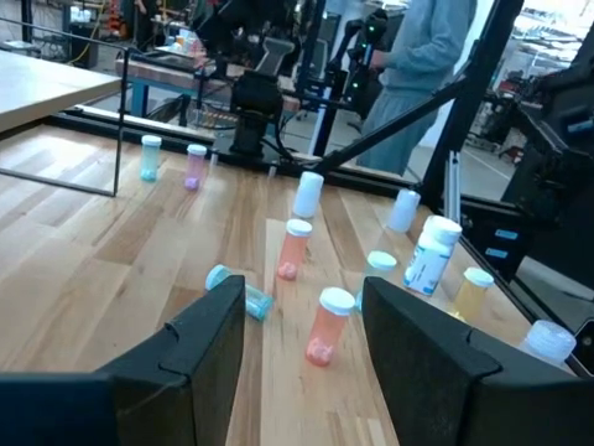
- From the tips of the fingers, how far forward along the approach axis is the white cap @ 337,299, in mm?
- 174 mm
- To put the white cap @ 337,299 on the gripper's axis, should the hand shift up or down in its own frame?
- down
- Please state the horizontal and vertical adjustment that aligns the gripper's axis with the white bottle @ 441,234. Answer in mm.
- right by 174 mm, down by 106 mm
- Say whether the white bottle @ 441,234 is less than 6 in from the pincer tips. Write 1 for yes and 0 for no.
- 0
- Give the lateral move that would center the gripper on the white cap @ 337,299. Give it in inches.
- right by 1.5 in
